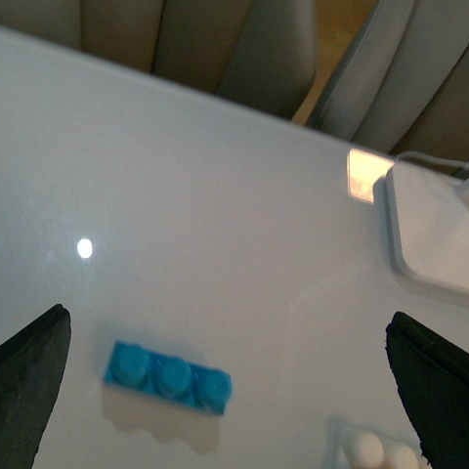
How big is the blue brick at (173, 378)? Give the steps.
True size ≈ 10.8 cm
Opposite edges: (109, 360), (229, 395)
Size in the image = √((229 − 109)² + (395 − 360)²) = 125 px
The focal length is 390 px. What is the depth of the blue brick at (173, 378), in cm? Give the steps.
Depth = focal length × true size ÷ size in the image = 390 × 10.8 ÷ 125 = 33.7 cm
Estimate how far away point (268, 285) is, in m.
0.492
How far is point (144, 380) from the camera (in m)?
0.333
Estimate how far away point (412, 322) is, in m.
0.092
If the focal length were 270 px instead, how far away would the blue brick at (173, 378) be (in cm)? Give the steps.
Depth = focal length × true size ÷ size in the image = 270 × 10.8 ÷ 125 = 23.3 cm
